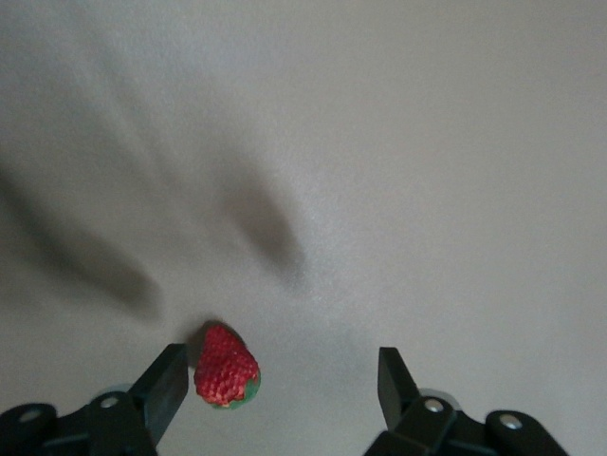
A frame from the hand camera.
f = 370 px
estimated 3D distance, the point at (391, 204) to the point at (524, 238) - 105 millimeters.
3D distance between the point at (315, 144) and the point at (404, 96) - 51 millimeters.
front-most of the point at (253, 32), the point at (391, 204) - The point at (253, 32).
